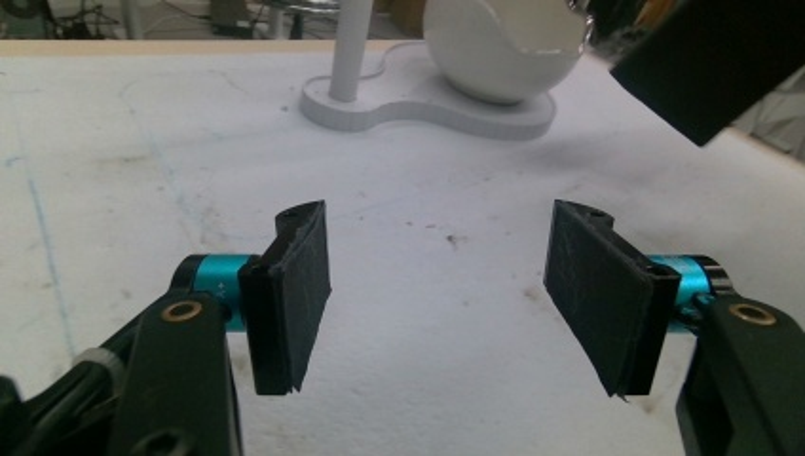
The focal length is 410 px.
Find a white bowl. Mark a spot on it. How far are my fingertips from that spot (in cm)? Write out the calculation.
Where the fingertips would meet: at (437, 255), depth: about 11.4 cm
White bowl: at (504, 42), depth: about 29.9 cm
Forward = object depth - fingertip depth = 29.9 - 11.4 = 18.5 cm
Right of the fingertips: about 6.4 cm
Down from the fingertips: about -14.2 cm
Straight-line distance = sqrt(forward^2 + right^2 + down^2) = sqrt(18.5^2 + 6.4^2 + (-14.2)^2) = 24.2 cm
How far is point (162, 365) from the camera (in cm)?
5.7
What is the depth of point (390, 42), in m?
0.454
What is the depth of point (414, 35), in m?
2.527
